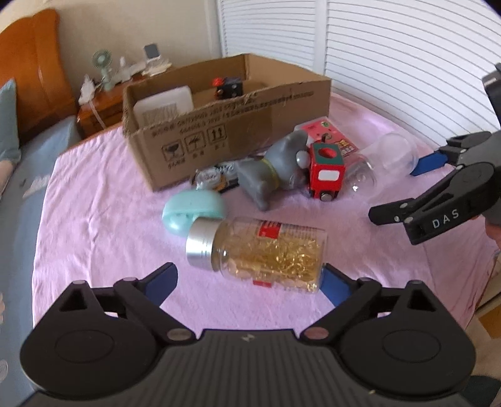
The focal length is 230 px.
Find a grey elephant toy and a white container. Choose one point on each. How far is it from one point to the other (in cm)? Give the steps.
Grey elephant toy: at (286, 160), depth ≈ 19.6 cm
White container: at (159, 108), depth ≈ 27.8 cm
Offset across the image ≈ 18.0 cm
Depth offset = 27.8 − 19.6 = 8.2 cm
Straight-line distance = √(offset across the image² + depth offset²) = √(18.0² + 8.2²) = 19.8 cm
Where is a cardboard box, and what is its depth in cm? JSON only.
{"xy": [284, 95], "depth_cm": 23.4}
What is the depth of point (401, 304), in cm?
6.3
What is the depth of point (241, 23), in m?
0.840
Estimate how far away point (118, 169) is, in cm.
27.8
